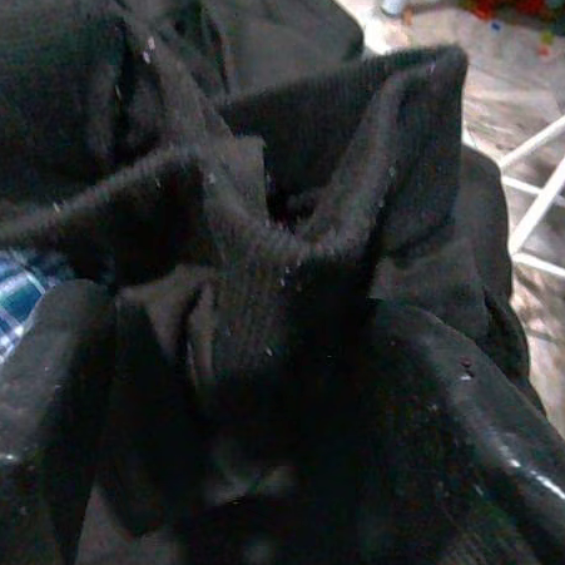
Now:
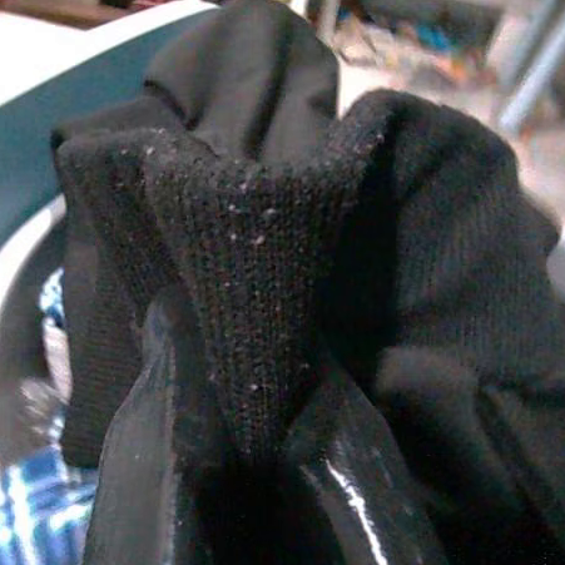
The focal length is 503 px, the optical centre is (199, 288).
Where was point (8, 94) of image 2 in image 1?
out of view
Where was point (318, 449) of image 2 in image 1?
on the gripper
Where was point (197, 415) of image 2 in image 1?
on the gripper
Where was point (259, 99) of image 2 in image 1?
out of view
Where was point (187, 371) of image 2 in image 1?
on the gripper
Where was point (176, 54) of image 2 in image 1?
out of view
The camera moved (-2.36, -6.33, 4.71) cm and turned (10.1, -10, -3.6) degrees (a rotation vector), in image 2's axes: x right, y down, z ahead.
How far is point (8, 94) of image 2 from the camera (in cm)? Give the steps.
Match in image 1: out of view, so can't triangulate
Depth ≈ 23.3 cm
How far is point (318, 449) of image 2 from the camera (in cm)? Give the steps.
Match in image 1: it moves with the camera, so can't triangulate
Depth ≈ 5.4 cm
